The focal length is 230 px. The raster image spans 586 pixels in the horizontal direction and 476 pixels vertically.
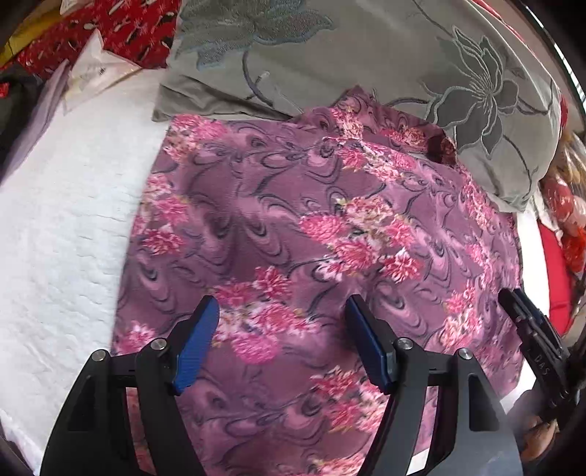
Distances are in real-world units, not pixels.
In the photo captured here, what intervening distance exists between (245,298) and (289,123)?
0.438 feet

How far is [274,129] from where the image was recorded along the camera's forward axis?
0.156 m

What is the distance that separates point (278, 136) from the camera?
0.506 ft

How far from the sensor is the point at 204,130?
148 millimetres

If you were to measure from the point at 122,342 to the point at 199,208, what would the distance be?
0.097 meters

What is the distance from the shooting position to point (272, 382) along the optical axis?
0.102 metres

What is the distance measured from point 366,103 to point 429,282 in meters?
0.163

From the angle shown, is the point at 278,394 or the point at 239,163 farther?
the point at 239,163

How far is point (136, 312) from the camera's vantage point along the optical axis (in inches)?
4.11

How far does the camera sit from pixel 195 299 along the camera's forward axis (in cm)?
11.4

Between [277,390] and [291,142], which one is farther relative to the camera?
[291,142]

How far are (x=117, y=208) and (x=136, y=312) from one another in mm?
87

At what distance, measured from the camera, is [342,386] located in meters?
0.100

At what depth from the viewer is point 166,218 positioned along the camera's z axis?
126 millimetres

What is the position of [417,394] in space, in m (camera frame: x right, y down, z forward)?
(0.040, 0.047, 0.048)

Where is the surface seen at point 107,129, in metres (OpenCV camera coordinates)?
(-0.194, -0.122, 0.166)

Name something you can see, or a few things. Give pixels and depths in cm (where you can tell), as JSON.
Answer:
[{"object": "white bed", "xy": [62, 234]}, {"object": "purple flowery cloth", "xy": [330, 227], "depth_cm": 13.5}]
